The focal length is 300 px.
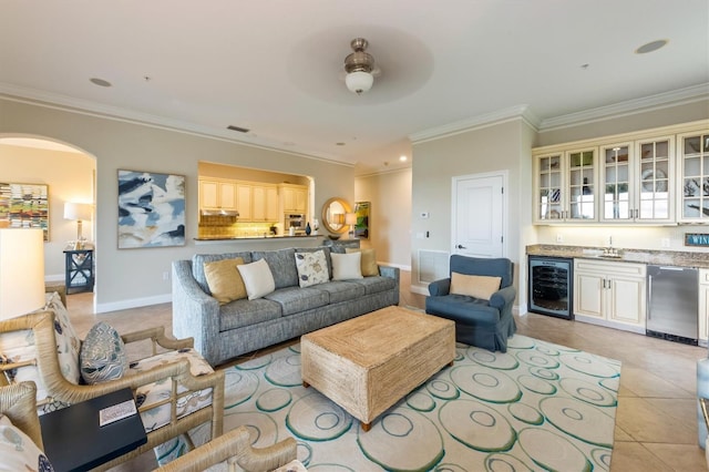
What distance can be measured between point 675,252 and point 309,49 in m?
4.89

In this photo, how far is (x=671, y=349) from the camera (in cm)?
311

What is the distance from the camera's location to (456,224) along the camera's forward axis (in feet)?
16.1

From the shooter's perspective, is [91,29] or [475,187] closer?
[91,29]

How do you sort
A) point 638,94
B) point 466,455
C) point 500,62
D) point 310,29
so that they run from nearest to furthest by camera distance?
point 466,455 → point 310,29 → point 500,62 → point 638,94

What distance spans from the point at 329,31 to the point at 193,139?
3.57 m

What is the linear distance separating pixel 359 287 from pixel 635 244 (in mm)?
3747

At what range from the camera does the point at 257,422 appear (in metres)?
1.97

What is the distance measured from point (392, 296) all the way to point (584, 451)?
9.12 feet

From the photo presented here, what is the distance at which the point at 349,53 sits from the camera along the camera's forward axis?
9.27 feet

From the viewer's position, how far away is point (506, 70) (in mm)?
3137

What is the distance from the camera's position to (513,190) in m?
4.27

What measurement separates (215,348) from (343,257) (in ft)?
6.66

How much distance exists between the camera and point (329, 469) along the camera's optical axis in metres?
1.60

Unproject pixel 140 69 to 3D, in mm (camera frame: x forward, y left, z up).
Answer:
(3143, 2271, 1766)

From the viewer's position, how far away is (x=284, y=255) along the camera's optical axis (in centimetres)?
384

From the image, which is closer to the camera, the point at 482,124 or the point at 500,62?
the point at 500,62

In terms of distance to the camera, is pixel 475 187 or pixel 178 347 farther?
pixel 475 187

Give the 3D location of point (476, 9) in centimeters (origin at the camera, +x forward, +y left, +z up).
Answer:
(225, -93, 172)

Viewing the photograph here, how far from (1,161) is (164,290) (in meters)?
4.66

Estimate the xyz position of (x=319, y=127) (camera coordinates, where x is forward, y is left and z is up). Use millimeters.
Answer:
(5027, 591, 1830)

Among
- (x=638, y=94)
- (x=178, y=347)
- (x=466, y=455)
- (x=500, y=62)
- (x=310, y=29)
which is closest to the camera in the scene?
(x=466, y=455)

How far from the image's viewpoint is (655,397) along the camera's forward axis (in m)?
2.26
